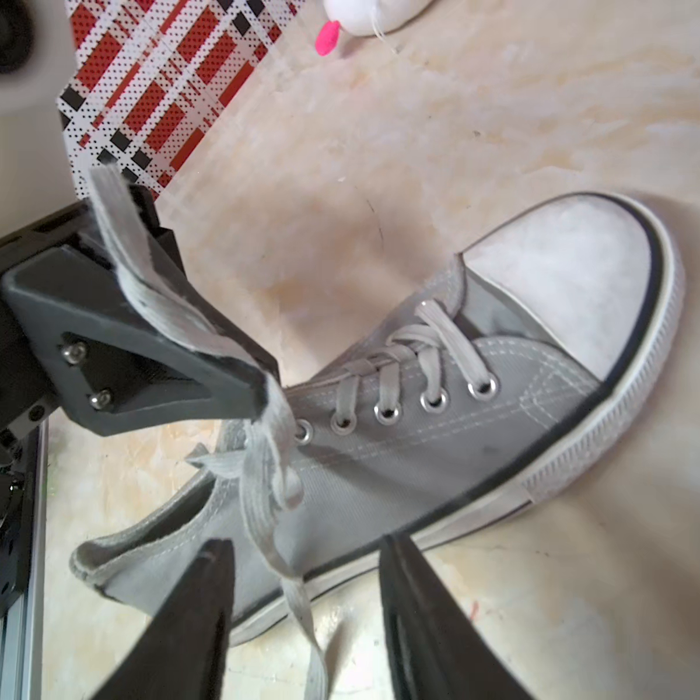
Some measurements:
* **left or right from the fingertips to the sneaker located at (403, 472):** right
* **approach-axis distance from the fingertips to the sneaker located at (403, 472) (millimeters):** 43
